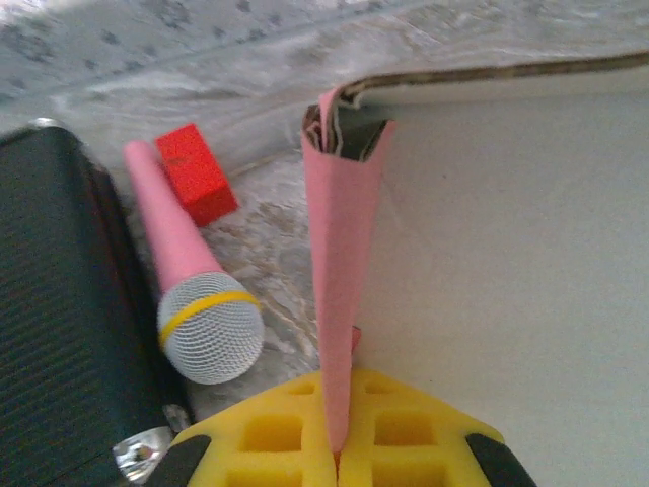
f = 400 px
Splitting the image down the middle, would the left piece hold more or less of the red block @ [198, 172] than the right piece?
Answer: more
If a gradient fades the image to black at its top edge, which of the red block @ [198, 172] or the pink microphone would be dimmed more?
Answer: the red block
